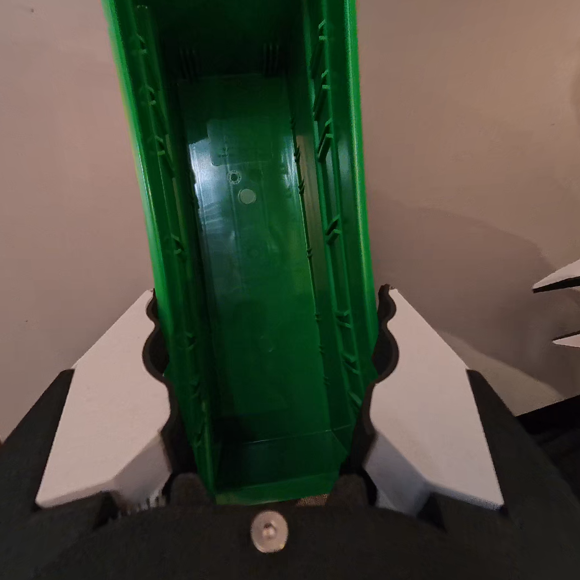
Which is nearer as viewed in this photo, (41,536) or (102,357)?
(41,536)

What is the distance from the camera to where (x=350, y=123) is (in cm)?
14.3

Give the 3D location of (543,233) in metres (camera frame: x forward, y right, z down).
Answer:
(0.320, 0.244, -0.053)

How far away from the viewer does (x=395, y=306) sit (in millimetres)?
115

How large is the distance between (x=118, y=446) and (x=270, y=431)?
15.6 cm

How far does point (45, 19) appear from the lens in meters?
0.269

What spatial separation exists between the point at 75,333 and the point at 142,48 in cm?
22.4

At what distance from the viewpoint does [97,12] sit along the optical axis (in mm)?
275

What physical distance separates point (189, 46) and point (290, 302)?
17.0 centimetres

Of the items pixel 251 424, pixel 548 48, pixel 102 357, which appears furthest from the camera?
pixel 548 48

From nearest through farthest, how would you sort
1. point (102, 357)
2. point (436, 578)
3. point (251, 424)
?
point (436, 578) < point (102, 357) < point (251, 424)

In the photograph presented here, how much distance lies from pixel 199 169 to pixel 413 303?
0.222 meters

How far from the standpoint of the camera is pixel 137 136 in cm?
12.9

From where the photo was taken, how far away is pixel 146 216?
0.127 m

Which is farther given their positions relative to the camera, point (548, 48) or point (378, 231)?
point (548, 48)

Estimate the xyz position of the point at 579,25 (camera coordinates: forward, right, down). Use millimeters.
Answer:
(329, 268, -243)

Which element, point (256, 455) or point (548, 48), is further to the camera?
point (548, 48)

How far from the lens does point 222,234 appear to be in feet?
0.686

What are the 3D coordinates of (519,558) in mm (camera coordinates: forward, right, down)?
(48, 37, 43)

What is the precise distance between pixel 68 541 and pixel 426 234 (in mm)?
322

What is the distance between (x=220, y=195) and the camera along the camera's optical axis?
211 mm

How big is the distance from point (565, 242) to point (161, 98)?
37.2 centimetres

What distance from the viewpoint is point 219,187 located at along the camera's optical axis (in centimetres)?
21.1
